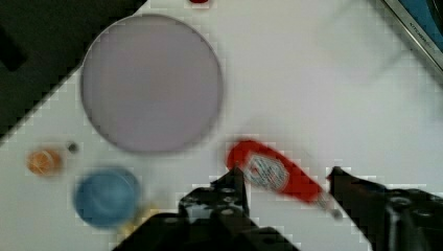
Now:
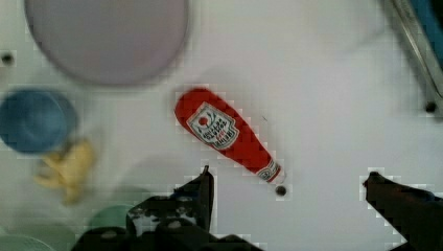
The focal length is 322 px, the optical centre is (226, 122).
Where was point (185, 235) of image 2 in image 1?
on the gripper
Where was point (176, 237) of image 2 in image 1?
on the gripper
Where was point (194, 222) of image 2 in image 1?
on the gripper
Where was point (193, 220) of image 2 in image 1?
on the gripper
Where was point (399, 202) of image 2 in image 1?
on the gripper
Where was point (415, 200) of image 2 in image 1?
on the gripper
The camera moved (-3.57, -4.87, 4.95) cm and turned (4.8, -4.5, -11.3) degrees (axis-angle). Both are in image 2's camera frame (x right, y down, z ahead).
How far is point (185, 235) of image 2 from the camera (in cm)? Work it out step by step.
In image 1: it moves with the camera, so can't triangulate
Depth by eye ≈ 9.5 cm
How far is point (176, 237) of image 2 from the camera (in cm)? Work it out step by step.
In image 1: it moves with the camera, so can't triangulate
Depth by eye ≈ 9.4 cm
